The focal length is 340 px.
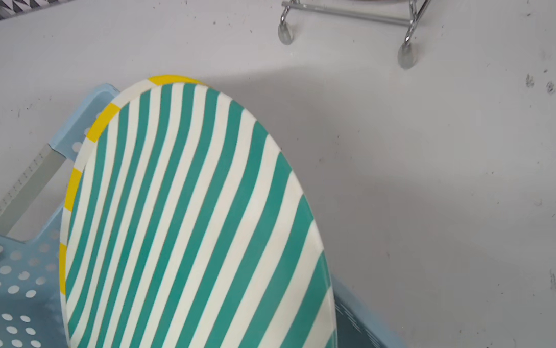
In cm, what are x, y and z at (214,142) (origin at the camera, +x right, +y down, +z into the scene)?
(-3.1, -1.3, 16.7)

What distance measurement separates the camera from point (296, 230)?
0.443ft

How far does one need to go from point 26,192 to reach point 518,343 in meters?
0.336

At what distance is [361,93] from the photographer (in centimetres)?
29.2

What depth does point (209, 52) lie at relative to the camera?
0.374 m

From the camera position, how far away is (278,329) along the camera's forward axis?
13.5cm

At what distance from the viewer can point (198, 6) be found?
411 mm

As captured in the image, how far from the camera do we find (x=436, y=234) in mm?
230

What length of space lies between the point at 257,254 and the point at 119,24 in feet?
1.380

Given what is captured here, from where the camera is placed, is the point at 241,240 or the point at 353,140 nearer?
the point at 241,240

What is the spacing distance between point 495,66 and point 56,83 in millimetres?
486

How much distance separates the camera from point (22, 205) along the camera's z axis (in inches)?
9.65

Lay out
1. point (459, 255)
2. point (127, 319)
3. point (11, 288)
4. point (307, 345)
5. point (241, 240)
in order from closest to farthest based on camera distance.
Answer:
point (307, 345), point (241, 240), point (127, 319), point (459, 255), point (11, 288)

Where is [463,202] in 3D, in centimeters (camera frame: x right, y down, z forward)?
(11.7, 1.9, 23.5)

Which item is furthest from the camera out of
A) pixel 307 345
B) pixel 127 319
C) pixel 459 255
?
pixel 459 255

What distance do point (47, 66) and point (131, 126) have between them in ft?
1.244

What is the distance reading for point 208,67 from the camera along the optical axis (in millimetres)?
366

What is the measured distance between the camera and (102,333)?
0.690 feet

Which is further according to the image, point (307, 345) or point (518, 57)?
point (518, 57)

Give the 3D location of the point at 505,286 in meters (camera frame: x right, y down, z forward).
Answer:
(0.130, 0.062, 0.207)

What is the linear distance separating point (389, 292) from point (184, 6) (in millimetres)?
368

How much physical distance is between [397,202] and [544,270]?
0.086 metres

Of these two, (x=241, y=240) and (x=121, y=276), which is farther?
(x=121, y=276)
